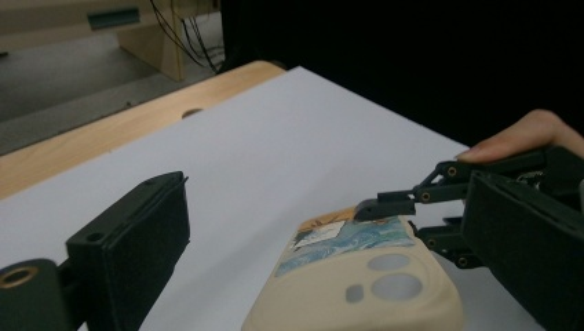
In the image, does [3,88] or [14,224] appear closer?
[14,224]

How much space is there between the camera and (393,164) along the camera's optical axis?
17.13 inches

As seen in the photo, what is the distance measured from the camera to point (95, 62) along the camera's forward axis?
1.701 m

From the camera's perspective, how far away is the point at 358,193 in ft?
1.261

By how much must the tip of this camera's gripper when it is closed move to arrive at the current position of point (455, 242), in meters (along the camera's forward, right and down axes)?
(0.082, 0.097, 0.043)

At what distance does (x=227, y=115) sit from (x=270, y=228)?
0.217m

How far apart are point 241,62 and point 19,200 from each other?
1373 mm

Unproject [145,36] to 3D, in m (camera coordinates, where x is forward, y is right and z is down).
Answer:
(1.678, -0.835, -0.728)

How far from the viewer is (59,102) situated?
1405 millimetres

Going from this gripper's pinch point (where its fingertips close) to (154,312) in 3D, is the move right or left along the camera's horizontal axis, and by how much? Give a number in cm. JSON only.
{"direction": "left", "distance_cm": 12.6}

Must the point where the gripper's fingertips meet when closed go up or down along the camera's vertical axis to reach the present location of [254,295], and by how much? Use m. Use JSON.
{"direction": "down", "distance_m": 0.112}

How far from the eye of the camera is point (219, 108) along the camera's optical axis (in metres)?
0.478

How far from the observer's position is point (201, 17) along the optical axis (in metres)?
1.665

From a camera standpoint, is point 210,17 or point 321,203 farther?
point 210,17

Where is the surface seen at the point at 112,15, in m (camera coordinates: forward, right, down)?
(1.271, -0.775, -0.641)

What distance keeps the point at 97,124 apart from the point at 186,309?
0.326m

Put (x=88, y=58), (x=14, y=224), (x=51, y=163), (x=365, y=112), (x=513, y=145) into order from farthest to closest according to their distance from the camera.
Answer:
(x=88, y=58) → (x=365, y=112) → (x=51, y=163) → (x=14, y=224) → (x=513, y=145)

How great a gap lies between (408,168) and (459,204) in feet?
0.266

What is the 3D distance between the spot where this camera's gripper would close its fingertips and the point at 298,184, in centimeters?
27.0

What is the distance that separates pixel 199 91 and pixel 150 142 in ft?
0.585

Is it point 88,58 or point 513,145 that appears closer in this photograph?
point 513,145

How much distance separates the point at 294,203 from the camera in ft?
1.174

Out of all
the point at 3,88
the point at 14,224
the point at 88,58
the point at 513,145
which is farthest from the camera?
the point at 88,58

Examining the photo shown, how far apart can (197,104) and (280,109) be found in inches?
5.64

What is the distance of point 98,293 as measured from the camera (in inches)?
2.36

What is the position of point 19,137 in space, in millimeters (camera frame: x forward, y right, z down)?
(1215, -1119, -115)

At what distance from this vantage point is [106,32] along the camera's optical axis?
1.294 meters
